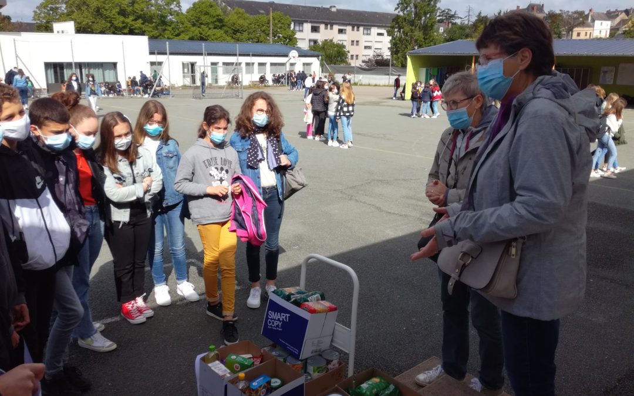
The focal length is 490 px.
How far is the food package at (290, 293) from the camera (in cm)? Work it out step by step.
Opposite edges: (272, 293), (306, 290)
Actual size ≈ 21.5 cm
Size in pixels = √((306 - 272)² + (293 - 290)²) = 34 px
Distance from the camera = focal length × actual size / size in pixels = 490 × 21.5 / 34 = 309.9 cm
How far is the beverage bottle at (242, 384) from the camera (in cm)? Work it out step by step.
Opposite edges: (238, 373), (244, 394)
Actual size ≈ 11.5 cm
Size in pixels = √((244 - 238)² + (394 - 373)²) = 22 px
Distance from the camera = focal length × actual size / size in pixels = 490 × 11.5 / 22 = 256.1 cm
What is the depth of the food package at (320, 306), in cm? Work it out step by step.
Opposite edges: (301, 308), (336, 305)
Actual size ≈ 21.2 cm
Size in pixels = √((336 - 301)² + (308 - 305)²) = 35 px
Distance from the camera = focal length × actual size / size in pixels = 490 × 21.2 / 35 = 296.8 cm
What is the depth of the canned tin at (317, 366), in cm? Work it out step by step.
Opposite edges: (315, 355), (315, 377)
Actual size ≈ 13.3 cm
Size in pixels = 377 - 355 = 22 px
Distance from the camera = focal length × actual size / size in pixels = 490 × 13.3 / 22 = 296.2 cm
